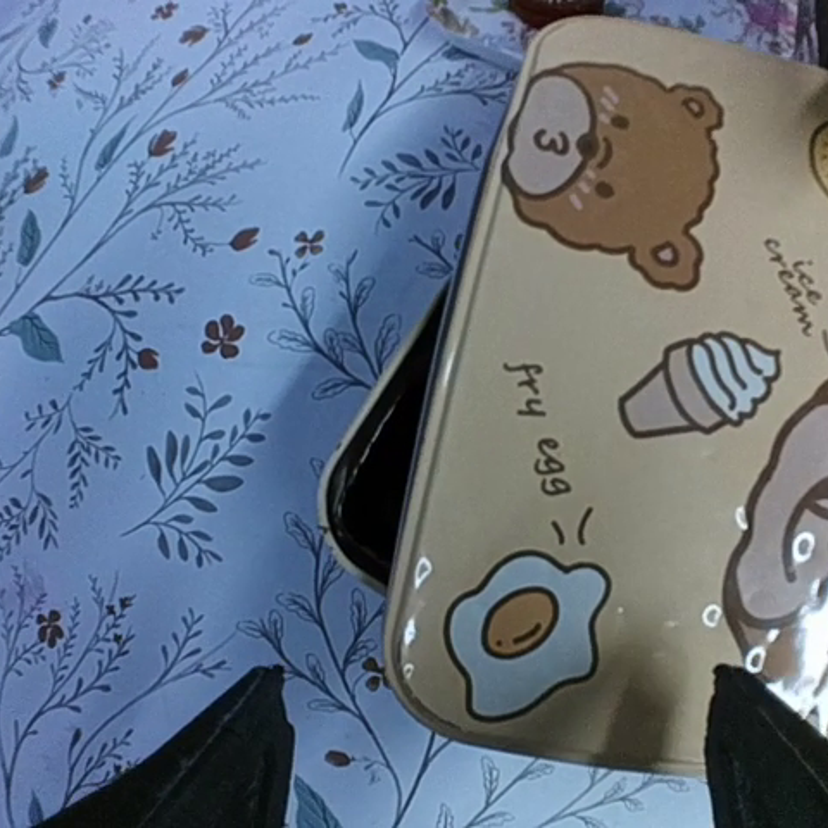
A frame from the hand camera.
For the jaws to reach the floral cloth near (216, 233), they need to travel 4.2 inches left, 2.4 inches up and 5.7 inches forward.
